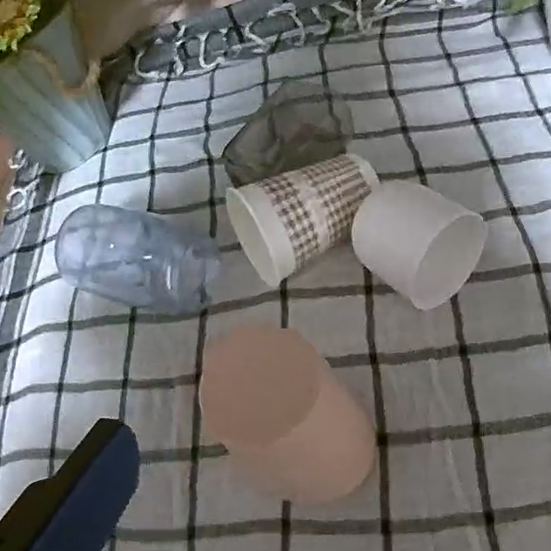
Which would be the incorrect pick if the instruction was 'take the one on the right in this view', the white cup at (x=418, y=242) or the patterned paper cup at (x=300, y=215)? Answer: the patterned paper cup
If you stood opposite the camera facing the lens, which side is the sunflower vase at (x=49, y=90) on, left or right? Answer: right
If this photo were placed immediately to the left of another photo, would the white cup at (x=418, y=242) be closer to the join than to this photo's outer edge? Answer: yes
Which of the pink cup at (x=282, y=412) or the sunflower vase at (x=49, y=90) sits with a smaller gap to the image's lower border? Answer: the pink cup
